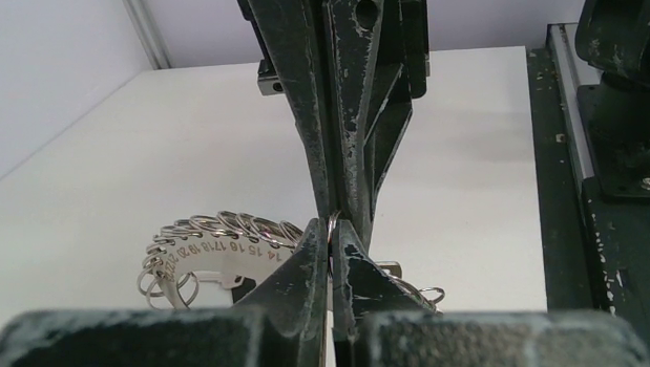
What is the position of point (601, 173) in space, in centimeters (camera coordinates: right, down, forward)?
(24.8, -0.9, 39.7)

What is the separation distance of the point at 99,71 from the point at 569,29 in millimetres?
765

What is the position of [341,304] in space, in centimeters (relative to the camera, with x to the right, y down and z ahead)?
(0.3, 2.2, 8.1)

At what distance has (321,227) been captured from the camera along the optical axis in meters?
0.137

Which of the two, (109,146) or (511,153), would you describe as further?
(109,146)

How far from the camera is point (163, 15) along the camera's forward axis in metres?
0.873

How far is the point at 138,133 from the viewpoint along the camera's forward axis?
2.205ft

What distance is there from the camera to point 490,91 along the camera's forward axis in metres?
0.568

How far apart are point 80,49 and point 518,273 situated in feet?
2.439

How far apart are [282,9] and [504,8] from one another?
2.128 ft

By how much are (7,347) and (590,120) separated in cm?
51.3

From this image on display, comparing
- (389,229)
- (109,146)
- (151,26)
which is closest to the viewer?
(389,229)

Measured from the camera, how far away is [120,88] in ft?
2.729

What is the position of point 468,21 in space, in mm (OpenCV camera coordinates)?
(231, -260, 714)

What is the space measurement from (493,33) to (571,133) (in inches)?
12.17

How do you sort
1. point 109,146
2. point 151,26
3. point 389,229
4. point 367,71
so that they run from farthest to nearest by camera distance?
point 151,26, point 109,146, point 389,229, point 367,71

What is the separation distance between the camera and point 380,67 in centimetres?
18.1

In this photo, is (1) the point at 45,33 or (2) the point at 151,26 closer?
(1) the point at 45,33

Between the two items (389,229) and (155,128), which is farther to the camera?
(155,128)

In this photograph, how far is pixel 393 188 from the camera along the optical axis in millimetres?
456

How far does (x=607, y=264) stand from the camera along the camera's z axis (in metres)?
0.330

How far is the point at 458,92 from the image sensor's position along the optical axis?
0.581 meters

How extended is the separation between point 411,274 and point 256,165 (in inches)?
9.76
